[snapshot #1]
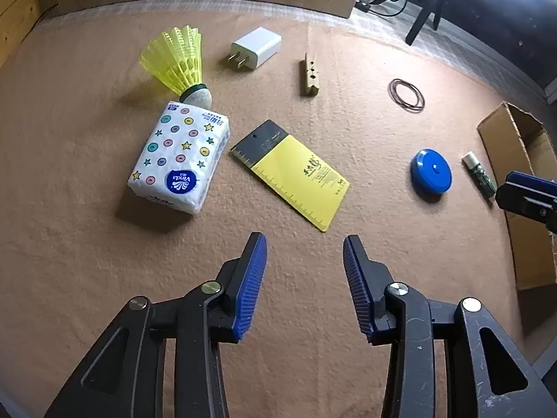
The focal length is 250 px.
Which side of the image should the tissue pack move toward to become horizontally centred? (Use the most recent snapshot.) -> right
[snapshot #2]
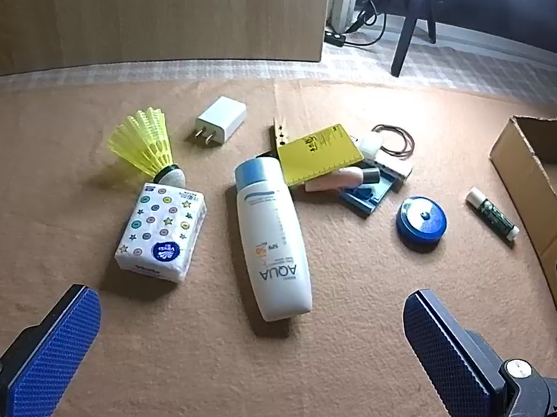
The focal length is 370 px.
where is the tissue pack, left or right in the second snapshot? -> left
